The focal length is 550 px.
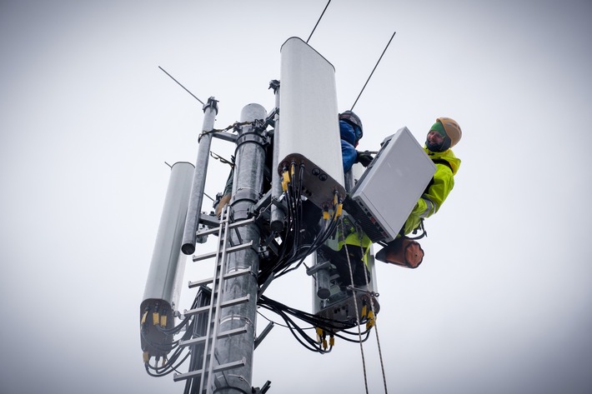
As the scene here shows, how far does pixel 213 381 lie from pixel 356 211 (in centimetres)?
224

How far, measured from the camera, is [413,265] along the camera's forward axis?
6.36 meters

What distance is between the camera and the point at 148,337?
5.43m

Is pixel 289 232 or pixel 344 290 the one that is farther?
pixel 344 290

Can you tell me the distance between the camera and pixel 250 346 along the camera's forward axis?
4266 millimetres

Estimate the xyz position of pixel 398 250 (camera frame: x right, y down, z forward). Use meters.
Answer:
(1.20, 0.63, 6.45)

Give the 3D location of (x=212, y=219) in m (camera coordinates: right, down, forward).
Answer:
(-0.79, 0.21, 5.15)

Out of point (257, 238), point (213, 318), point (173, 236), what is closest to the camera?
point (213, 318)

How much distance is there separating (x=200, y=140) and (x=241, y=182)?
782 millimetres

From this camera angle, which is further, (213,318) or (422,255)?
(422,255)

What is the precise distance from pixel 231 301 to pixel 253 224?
39.1 inches

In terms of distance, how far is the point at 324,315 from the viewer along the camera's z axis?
6.10 metres

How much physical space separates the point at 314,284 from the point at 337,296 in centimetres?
48

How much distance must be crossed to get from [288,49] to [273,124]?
86 cm

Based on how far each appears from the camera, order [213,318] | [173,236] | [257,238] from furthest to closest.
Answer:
[173,236]
[257,238]
[213,318]

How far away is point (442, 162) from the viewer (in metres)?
6.98

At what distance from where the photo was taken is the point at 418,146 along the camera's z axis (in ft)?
20.4

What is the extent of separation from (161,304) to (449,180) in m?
3.71

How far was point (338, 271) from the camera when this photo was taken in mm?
6152

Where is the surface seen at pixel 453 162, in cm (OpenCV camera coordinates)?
(202, -45, 705)

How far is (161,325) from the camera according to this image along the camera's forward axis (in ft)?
17.6

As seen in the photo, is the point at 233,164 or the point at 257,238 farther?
the point at 233,164

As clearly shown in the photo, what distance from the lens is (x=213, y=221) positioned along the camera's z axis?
5.13 metres
